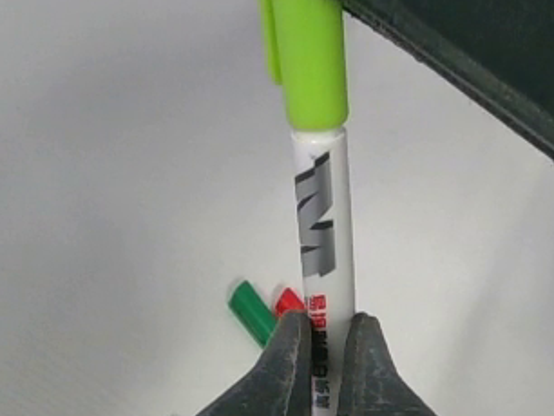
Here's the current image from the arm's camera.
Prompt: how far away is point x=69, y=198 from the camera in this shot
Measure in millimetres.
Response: 362 millimetres

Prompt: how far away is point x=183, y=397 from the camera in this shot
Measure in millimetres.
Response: 326 millimetres

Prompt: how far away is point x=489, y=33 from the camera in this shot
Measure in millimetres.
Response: 110 millimetres

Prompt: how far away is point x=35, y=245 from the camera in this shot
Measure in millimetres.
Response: 348 millimetres

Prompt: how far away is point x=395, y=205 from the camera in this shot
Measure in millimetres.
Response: 395 millimetres

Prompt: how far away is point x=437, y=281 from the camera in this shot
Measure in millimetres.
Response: 377 millimetres

